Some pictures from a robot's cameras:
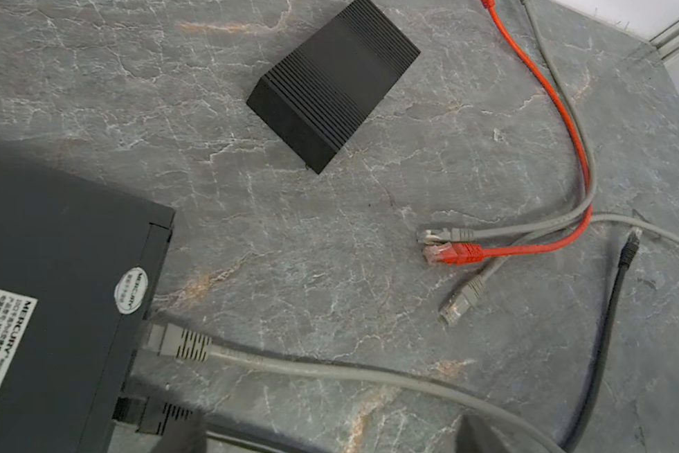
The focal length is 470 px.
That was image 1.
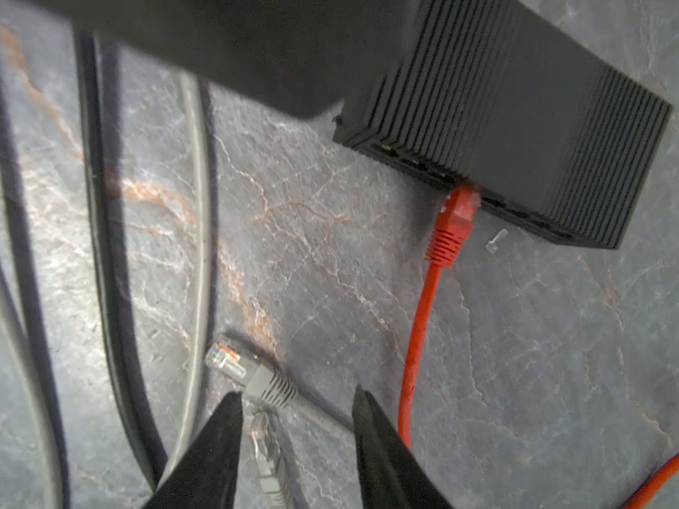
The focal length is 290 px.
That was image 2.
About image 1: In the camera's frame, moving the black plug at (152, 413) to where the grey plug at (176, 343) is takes 5mm to the right, 22mm up and 20mm forward.
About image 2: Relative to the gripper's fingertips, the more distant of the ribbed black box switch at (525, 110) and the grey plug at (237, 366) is the ribbed black box switch.
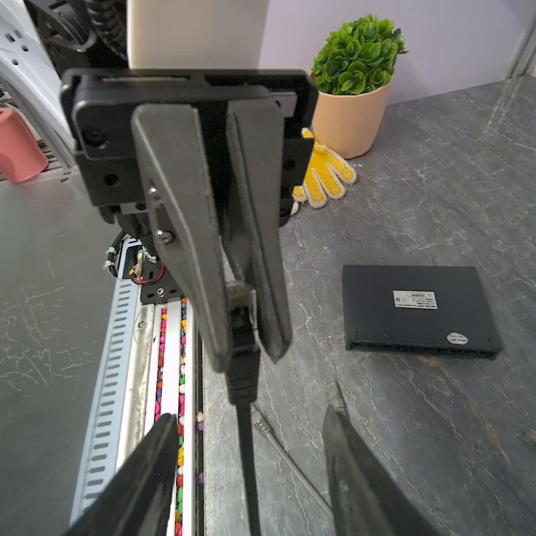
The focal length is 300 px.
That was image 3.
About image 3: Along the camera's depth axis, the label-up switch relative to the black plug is farther.
